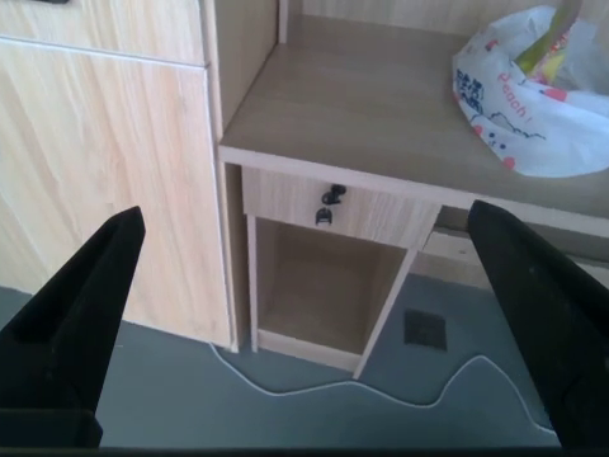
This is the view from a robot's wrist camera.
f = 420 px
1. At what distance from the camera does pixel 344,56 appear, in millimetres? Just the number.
706
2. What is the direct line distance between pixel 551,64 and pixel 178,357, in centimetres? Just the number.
89.2
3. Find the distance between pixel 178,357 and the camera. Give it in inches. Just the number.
37.7
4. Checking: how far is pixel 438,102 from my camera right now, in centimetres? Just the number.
64.2
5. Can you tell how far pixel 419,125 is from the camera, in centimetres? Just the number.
60.1
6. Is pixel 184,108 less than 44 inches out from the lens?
yes
